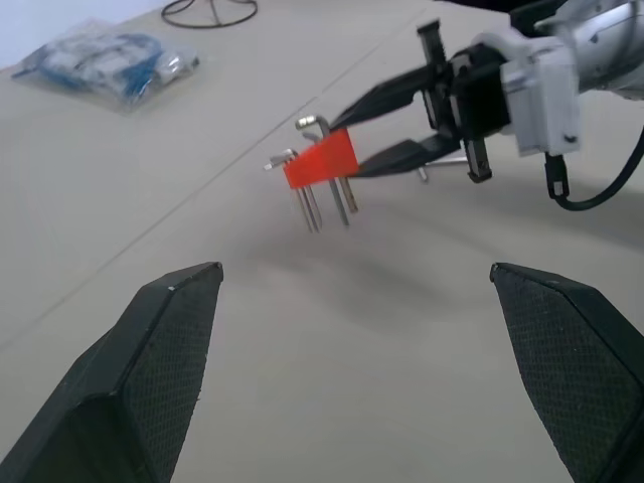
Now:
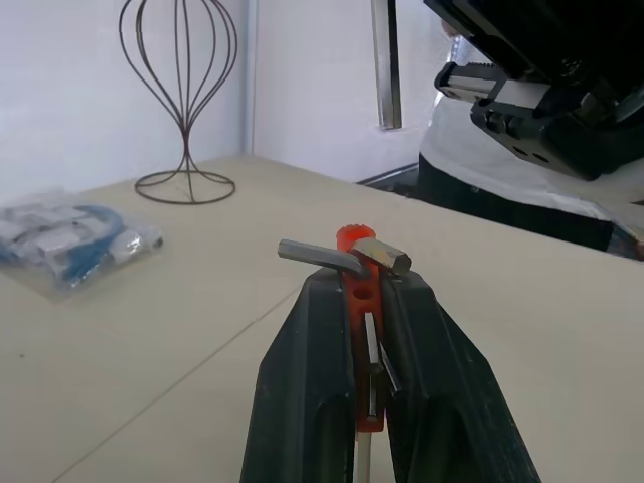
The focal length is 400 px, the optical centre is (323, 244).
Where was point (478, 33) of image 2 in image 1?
on the gripper
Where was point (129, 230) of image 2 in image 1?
[167, 52]
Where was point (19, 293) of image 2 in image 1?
[94, 110]
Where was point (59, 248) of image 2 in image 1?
[115, 69]
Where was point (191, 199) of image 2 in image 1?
[217, 22]
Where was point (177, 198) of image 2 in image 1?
[203, 23]
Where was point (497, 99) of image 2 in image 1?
moved
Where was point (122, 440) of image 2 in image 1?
[199, 196]
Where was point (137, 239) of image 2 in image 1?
[176, 59]
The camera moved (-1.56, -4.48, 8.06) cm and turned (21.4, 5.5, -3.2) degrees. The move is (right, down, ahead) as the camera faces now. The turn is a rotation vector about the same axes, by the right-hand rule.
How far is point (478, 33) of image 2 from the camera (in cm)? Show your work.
Same point in image 1: it moves with the camera, so can't triangulate
Estimated depth ≈ 10.6 cm
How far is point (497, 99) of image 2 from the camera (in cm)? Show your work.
Same point in image 1: it moved, so can't triangulate
Estimated depth ≈ 12.2 cm
